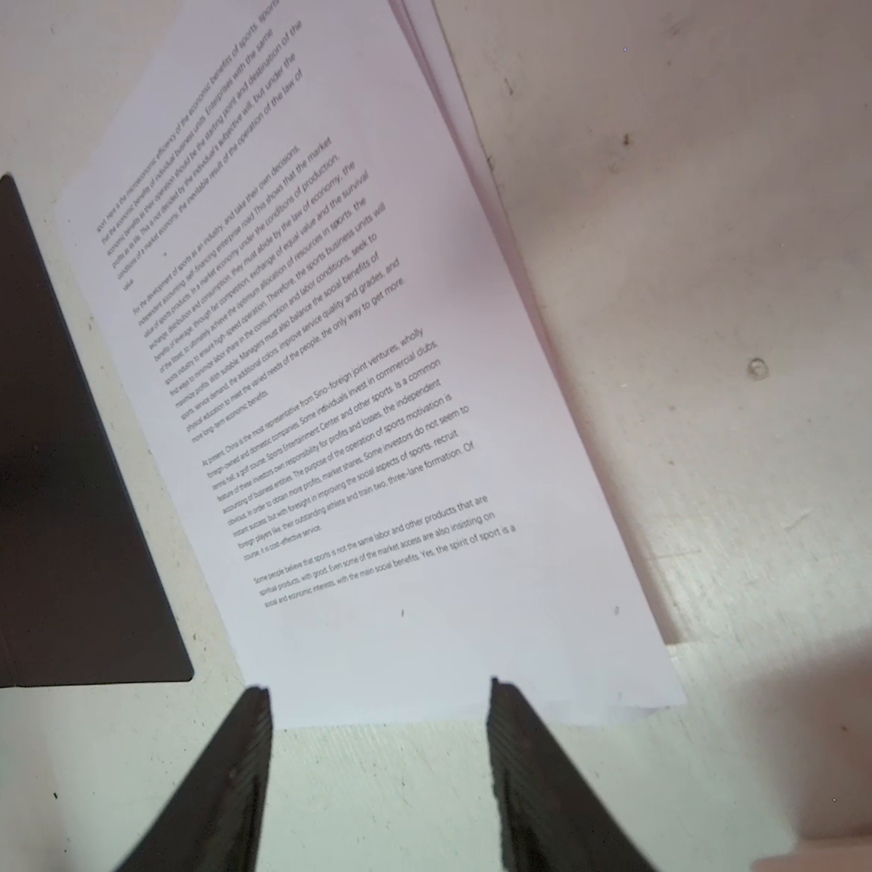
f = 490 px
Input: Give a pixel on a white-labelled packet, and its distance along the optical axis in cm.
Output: I can't spot any white-labelled packet.
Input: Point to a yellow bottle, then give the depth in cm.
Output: No yellow bottle in view, so I can't say.
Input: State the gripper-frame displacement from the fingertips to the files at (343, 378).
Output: 1.0 centimeters left, 1.4 centimeters up and 13.4 centimeters forward, gripper frame.
